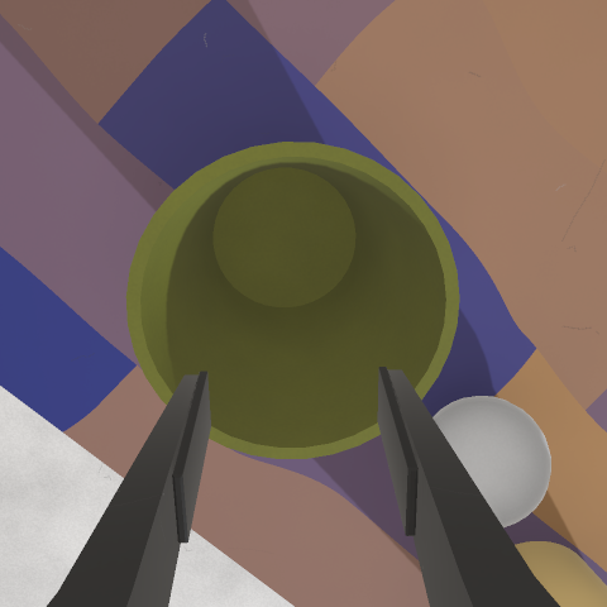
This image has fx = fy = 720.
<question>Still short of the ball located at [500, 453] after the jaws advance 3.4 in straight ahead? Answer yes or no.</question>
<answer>No</answer>
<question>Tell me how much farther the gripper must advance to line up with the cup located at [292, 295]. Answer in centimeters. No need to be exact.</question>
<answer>About 10 cm</answer>
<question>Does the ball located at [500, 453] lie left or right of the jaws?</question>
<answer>Right</answer>
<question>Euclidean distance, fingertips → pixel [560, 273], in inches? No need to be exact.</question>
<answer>About 6 in</answer>
